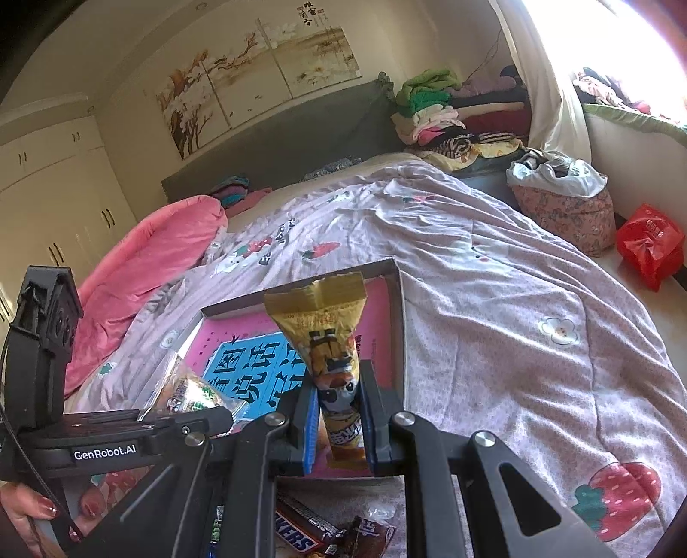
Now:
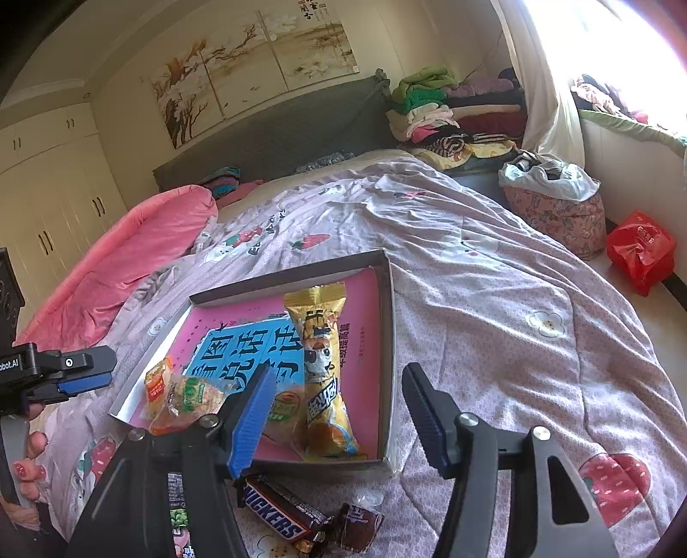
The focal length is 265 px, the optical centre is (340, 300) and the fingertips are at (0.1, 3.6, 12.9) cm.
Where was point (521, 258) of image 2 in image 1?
[532, 262]
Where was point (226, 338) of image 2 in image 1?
[238, 350]
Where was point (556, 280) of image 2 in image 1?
[568, 284]
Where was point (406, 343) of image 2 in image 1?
[418, 354]
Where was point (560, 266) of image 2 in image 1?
[571, 269]
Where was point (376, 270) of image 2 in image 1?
[386, 279]
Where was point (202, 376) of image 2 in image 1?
[214, 389]
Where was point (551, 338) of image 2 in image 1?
[564, 345]
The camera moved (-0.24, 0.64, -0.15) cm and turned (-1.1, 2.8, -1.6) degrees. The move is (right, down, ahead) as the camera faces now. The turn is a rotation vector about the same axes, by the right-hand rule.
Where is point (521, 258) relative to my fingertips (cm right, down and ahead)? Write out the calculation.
Same point in image 1: (532, 262)
Lens distortion: too large to triangulate
Estimated depth ≈ 23.5 cm
Right of the camera ≈ 19.6 cm
Down from the camera ≈ -4.5 cm
From the fingertips = (right, down, depth) − fingertips = (19.6, -4.5, 23.5) − (0.1, 3.6, 12.9) = (19.5, -8.1, 10.6) cm
Is that point where the fingertips would close? no
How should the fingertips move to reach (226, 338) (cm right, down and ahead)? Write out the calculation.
Same point in image 1: (238, 350)
Lens distortion: small
With the camera's turn undone = (238, 350) rotated by (1.1, -2.8, 1.6) degrees = (222, 343)
Shift in y = 343 − 338 = 5 px, too small to triangulate
Estimated depth ≈ 29.4 cm
Right of the camera ≈ -13.7 cm
Down from the camera ≈ 4.6 cm
From the fingertips = (right, down, depth) − fingertips = (-13.7, 4.6, 29.4) − (0.1, 3.6, 12.9) = (-13.8, 1.0, 16.5) cm
Is that point where the fingertips would close? no
